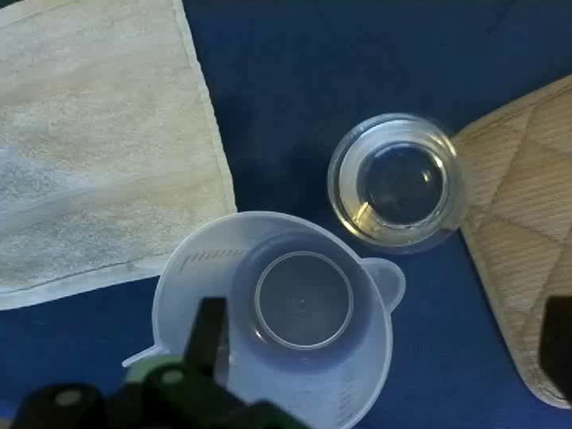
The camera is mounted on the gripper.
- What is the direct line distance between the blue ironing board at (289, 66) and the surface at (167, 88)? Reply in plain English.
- Roughly 94 mm in a straight line.
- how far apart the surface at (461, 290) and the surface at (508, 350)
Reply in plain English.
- Just about 53 mm.
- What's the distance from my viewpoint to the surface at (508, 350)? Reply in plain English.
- Maybe 409 mm.
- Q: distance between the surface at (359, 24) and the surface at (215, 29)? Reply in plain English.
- Best guess: 105 mm.
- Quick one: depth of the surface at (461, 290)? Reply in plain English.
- About 414 mm.
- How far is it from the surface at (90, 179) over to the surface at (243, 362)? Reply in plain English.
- 188 mm
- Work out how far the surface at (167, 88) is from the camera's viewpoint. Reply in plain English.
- Approximately 445 mm.
